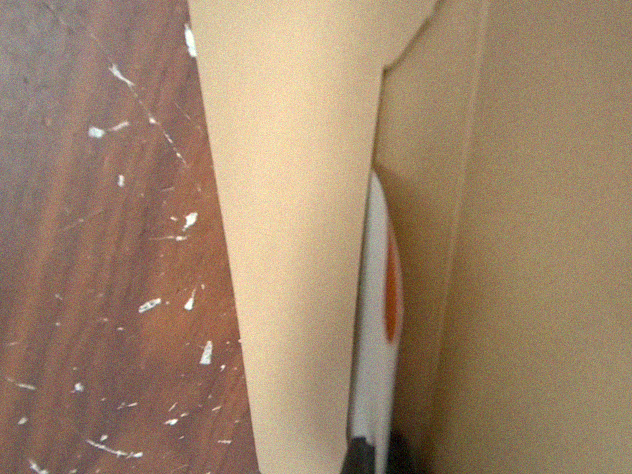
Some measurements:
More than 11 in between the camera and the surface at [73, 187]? No.
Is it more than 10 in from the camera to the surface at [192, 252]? No.
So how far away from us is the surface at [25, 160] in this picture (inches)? 5
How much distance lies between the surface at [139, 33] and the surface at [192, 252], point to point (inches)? 3
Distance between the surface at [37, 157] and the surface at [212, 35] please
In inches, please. 3
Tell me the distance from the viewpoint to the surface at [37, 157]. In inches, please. 5
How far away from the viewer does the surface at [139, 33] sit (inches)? 5
